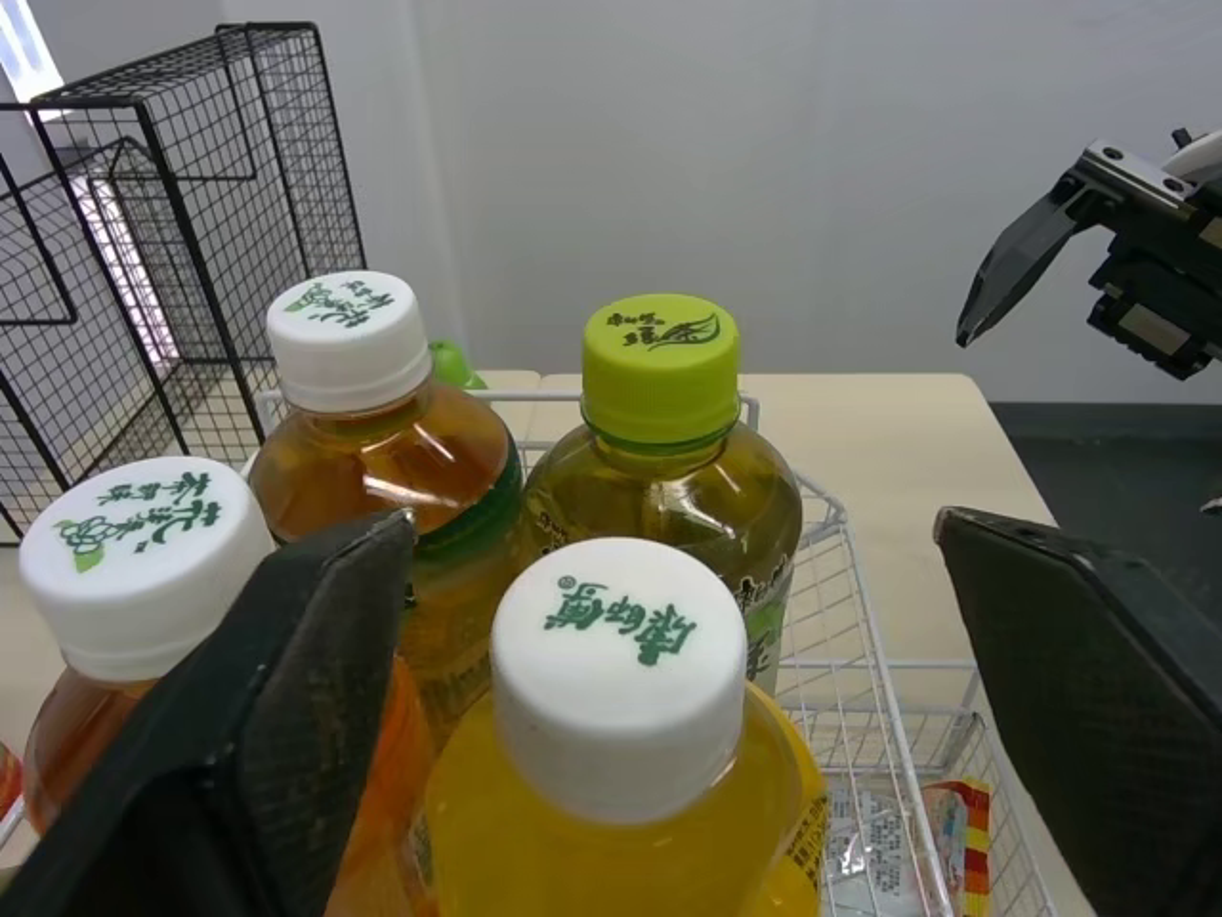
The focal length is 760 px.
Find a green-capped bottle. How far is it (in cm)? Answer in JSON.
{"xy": [663, 467], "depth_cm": 14.6}
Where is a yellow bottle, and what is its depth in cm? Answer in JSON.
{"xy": [621, 782], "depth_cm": 7.9}
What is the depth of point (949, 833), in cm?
30.8
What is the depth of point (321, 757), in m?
0.07
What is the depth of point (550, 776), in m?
0.08
